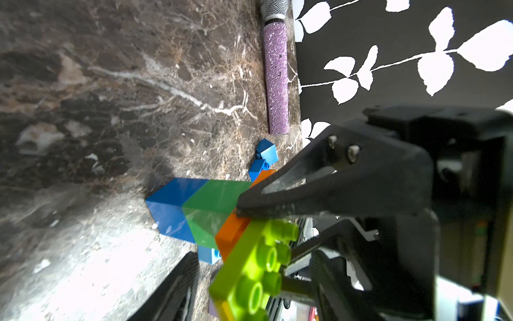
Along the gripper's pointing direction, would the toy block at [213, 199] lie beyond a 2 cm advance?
Yes
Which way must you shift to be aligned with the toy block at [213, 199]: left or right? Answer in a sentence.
I'd say left.
